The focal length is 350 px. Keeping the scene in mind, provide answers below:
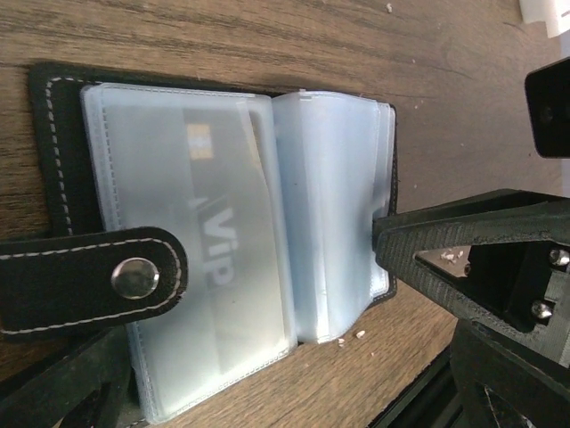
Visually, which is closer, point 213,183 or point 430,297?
point 213,183

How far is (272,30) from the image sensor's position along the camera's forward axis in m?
0.139

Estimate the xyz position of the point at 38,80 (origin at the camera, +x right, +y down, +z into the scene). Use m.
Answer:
(-0.062, -0.034, 0.086)

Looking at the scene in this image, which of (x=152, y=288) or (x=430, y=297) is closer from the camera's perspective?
(x=152, y=288)

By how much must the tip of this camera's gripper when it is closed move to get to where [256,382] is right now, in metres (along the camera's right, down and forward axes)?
(-0.013, 0.031, 0.042)

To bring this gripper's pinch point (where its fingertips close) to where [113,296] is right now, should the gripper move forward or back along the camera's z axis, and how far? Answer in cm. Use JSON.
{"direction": "back", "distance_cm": 1.9}

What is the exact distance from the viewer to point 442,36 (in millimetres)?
238

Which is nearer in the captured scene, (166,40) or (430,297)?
(166,40)

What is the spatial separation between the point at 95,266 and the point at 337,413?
5.75 inches

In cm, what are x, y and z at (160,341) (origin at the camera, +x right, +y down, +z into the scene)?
(-3.7, 3.6, 10.1)

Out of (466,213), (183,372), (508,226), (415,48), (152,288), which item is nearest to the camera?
(152,288)

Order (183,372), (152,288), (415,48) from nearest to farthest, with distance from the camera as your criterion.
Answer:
(152,288), (183,372), (415,48)

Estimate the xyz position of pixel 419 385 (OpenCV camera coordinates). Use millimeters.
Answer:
(87, 112, 230)

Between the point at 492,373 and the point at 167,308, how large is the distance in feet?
0.246

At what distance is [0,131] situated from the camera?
83 mm

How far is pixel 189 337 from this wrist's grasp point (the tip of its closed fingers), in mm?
33

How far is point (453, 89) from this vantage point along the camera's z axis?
0.252 m

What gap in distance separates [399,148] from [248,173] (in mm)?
117

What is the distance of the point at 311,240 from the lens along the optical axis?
0.137 m

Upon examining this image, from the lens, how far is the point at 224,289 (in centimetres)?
11.6

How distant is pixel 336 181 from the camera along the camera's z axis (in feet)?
0.455

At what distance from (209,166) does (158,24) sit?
4.7 centimetres

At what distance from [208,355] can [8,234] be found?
6.5 cm

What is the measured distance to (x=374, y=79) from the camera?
0.186 meters

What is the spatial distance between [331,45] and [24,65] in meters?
0.123

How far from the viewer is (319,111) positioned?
0.425ft

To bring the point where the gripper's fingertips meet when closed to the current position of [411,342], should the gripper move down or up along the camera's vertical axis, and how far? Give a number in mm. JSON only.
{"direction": "down", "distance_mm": 45}
